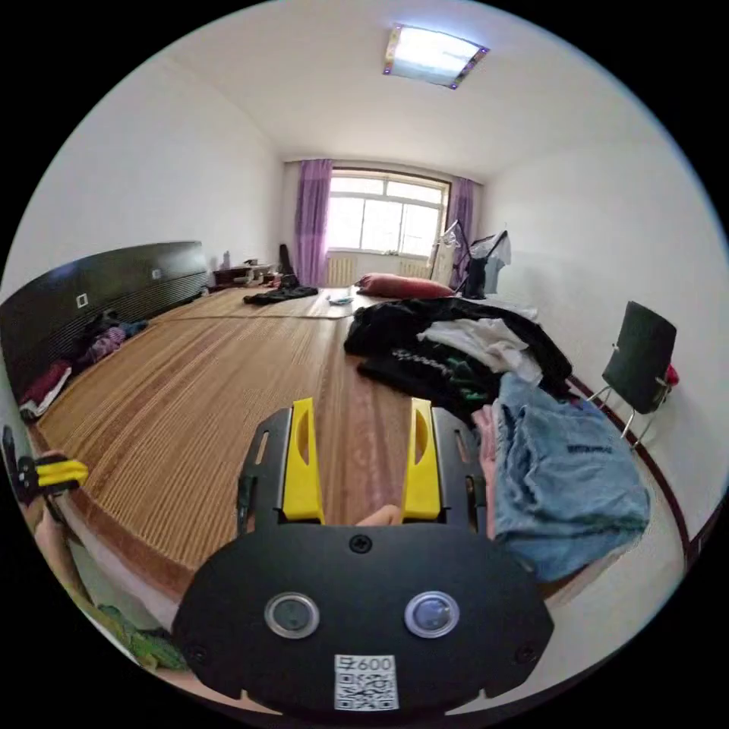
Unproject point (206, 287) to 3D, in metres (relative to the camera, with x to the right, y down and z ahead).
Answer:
(-1.543, -0.845, 1.652)

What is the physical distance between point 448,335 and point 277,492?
0.515 metres

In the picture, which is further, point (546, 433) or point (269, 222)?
point (269, 222)

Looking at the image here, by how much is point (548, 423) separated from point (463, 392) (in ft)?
0.587

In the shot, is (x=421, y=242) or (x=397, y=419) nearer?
(x=397, y=419)

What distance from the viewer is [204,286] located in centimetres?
162.2

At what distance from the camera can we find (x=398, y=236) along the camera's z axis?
3377 mm

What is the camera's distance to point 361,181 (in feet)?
9.407

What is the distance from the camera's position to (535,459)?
206mm

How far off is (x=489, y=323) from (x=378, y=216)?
3844 mm

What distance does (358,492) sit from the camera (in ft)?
0.807

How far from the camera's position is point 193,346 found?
610 mm

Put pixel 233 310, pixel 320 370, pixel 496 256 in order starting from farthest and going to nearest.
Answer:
1. pixel 496 256
2. pixel 233 310
3. pixel 320 370

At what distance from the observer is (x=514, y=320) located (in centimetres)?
43.5

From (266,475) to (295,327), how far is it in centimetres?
78.1

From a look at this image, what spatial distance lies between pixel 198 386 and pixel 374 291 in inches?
42.89

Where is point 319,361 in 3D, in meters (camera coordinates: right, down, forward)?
(-0.120, -0.035, 0.557)

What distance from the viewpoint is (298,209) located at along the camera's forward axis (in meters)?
2.976

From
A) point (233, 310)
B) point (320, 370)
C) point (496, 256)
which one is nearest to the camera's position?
point (320, 370)

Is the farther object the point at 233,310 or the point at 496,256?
the point at 496,256

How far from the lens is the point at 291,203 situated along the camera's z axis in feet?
9.629

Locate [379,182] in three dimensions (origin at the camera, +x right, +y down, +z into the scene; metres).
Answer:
(0.256, -3.374, 2.877)

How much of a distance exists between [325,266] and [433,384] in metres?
3.699
